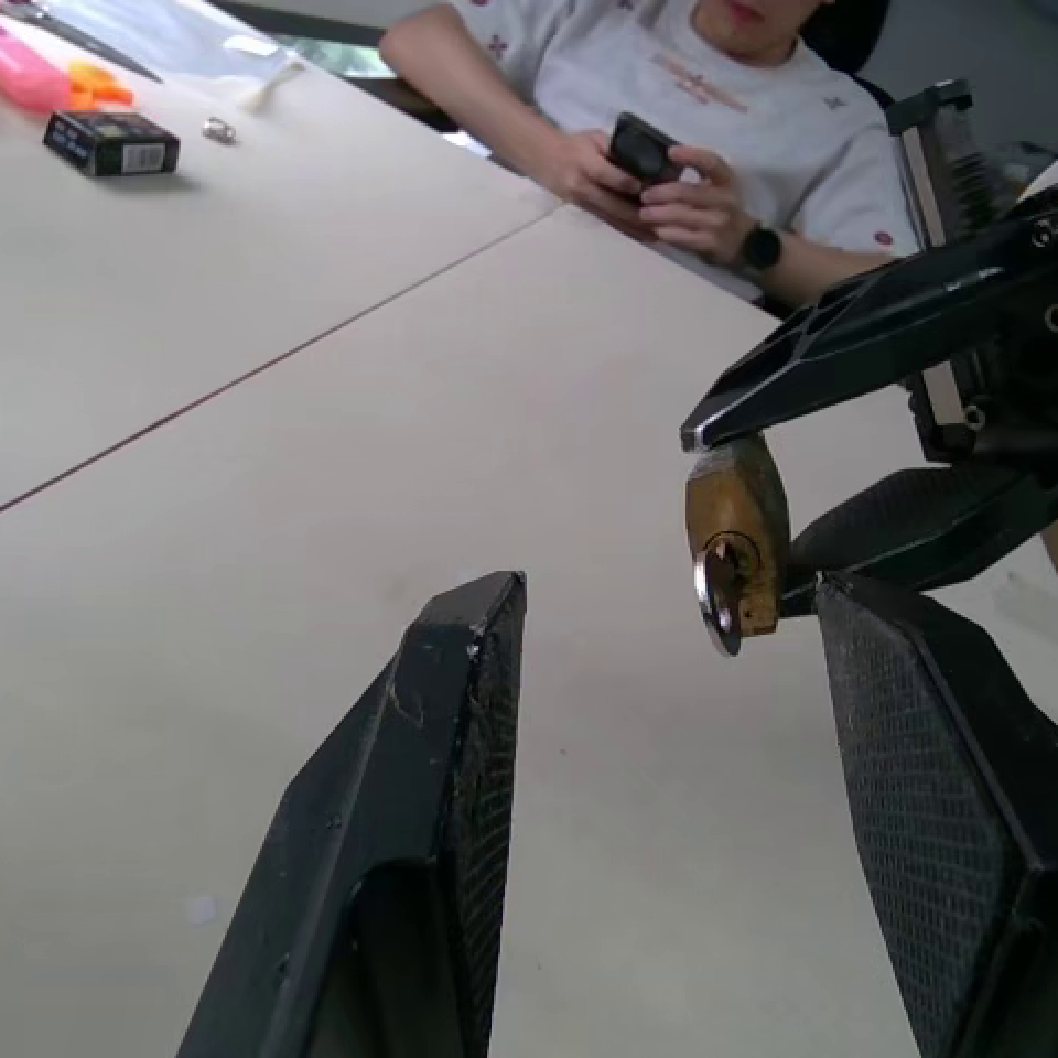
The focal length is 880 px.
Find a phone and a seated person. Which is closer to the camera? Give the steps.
Phone: pixel (642, 146), depth ≈ 74.9 cm
Seated person: pixel (702, 89), depth ≈ 91.6 cm
Depths: 74.9 < 91.6
Closer: phone
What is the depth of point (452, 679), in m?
0.072
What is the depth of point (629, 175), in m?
0.756
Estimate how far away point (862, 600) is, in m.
0.091
